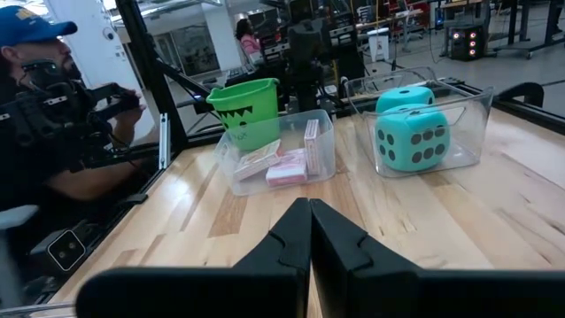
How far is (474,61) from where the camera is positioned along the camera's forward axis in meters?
4.295

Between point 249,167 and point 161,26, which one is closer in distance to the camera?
point 249,167

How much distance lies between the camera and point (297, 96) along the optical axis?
72.0 centimetres

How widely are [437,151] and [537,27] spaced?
5.765 meters

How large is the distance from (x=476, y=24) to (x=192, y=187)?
4.903 meters

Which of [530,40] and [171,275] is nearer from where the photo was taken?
[171,275]

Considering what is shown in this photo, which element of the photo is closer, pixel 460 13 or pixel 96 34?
pixel 96 34

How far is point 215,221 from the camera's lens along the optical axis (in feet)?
1.425

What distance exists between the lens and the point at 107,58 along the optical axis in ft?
8.030

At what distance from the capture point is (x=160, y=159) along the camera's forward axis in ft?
2.316

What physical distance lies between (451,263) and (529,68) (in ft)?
14.357

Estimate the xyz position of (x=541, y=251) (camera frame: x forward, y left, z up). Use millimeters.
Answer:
(268, -244, -87)

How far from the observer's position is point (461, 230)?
0.313 meters

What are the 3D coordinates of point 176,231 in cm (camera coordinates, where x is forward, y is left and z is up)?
(43.3, 16.0, -11.0)

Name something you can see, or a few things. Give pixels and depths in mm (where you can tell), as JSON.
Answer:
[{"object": "person", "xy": [98, 181]}, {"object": "dice", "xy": [408, 133], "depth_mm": 402}]

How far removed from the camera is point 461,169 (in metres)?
0.416

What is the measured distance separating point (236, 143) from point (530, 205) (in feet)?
1.558

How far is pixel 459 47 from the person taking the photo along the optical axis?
166.63 inches
